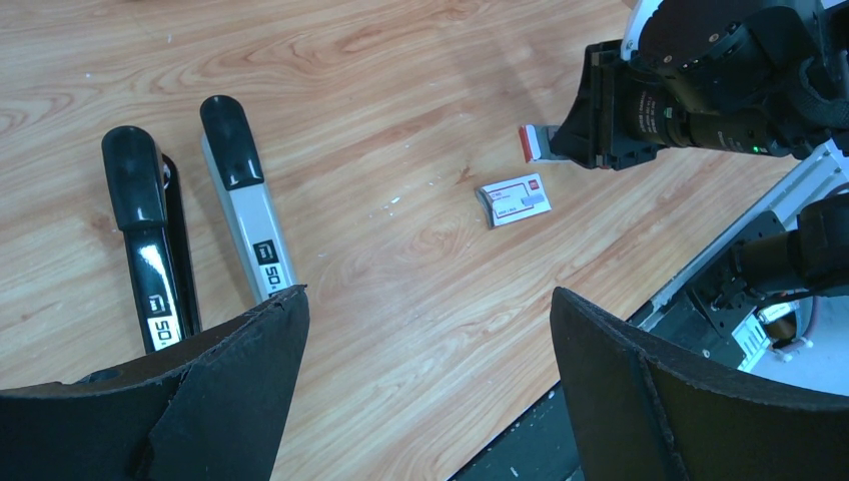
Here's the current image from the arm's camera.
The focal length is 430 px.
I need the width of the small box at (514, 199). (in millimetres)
Best guess: 39 millimetres.
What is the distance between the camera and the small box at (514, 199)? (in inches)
The depth is 16 inches.
